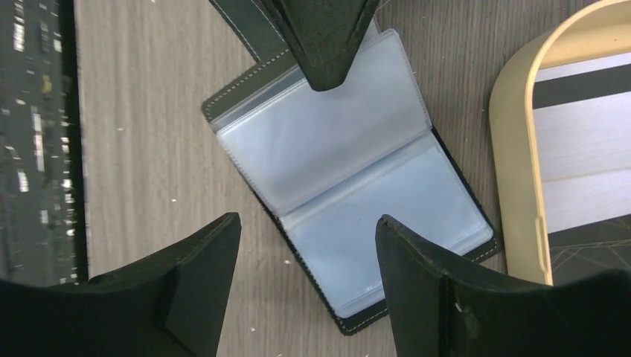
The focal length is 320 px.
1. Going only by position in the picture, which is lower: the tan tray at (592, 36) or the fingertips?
The fingertips
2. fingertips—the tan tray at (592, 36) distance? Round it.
Roughly 17 cm
